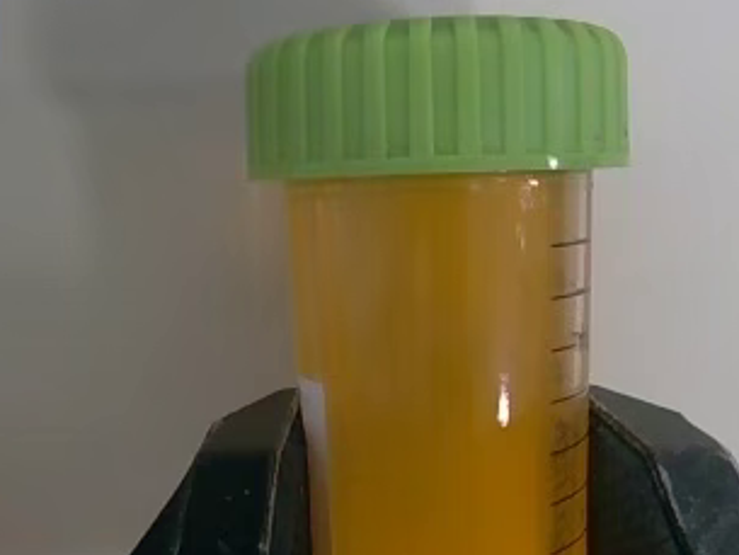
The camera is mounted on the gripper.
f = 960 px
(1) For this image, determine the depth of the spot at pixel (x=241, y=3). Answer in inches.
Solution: about 4.4 in
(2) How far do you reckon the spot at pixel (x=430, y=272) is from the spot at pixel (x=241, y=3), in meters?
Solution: about 0.047 m
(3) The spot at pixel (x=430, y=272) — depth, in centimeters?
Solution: about 8.1 cm
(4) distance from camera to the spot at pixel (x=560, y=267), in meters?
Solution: about 0.084 m
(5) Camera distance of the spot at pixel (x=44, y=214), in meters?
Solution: about 0.109 m
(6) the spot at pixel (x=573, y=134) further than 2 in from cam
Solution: yes
